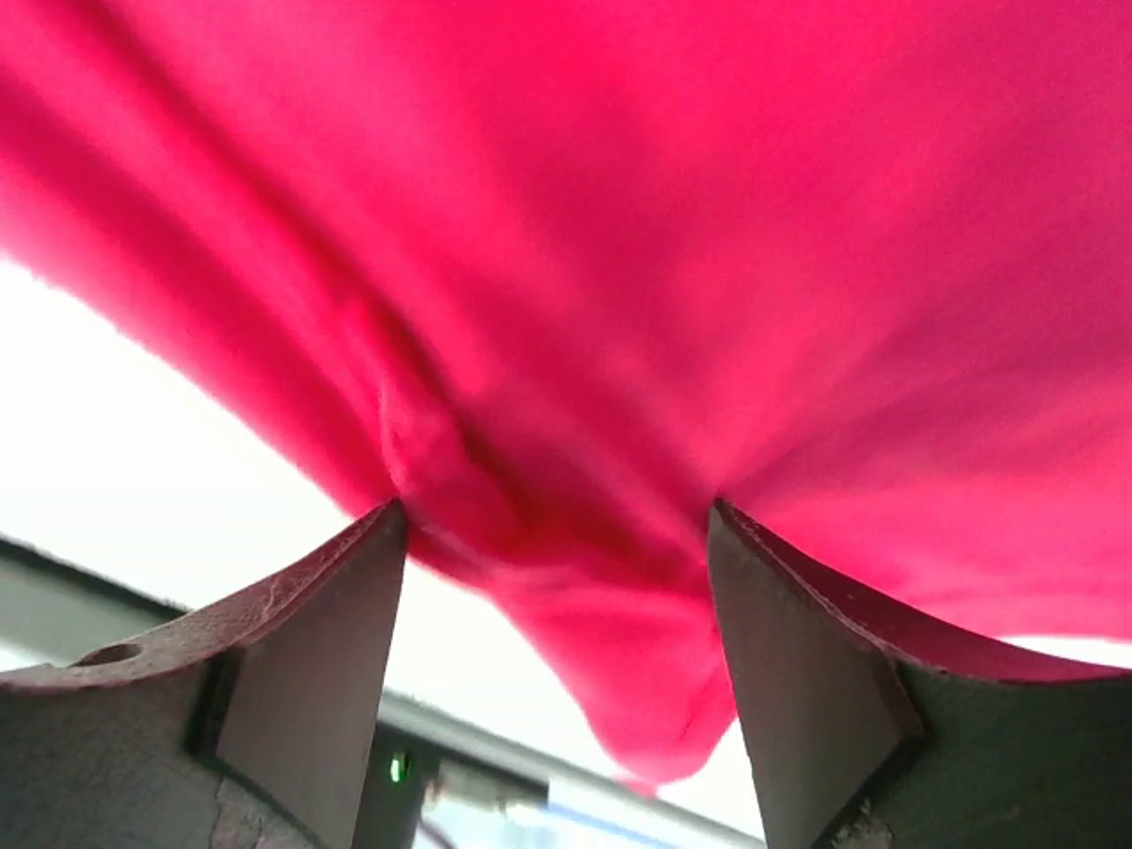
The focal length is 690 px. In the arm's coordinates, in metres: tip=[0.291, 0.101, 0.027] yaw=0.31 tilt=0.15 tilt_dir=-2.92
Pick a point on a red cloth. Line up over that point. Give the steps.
Red cloth: pixel (559, 273)
Spot straight below the gripper: (555, 514)
Offset right in the picture ≈ 0.001 m
Offset up in the picture ≈ 0.059 m
Picture right, in the arm's axes = (cos(yaw), sin(yaw)) = (cos(0.31), sin(0.31)) = (0.952, 0.305)
Picture up, in the arm's axes = (-sin(yaw), cos(yaw)) = (-0.305, 0.952)
Move = offset right × picture right + offset up × picture up = 0.001 × (0.952, 0.305) + 0.059 × (-0.305, 0.952) = (-0.017, 0.056) m
New position = tip + move = (0.291, 0.101) + (-0.017, 0.056) = (0.274, 0.157) m
Length of the move = √((-0.017)² + 0.056²) = 0.059 m
Lined up before the move (within 0.02 m)? 0.059 ≥ 0.02, so no
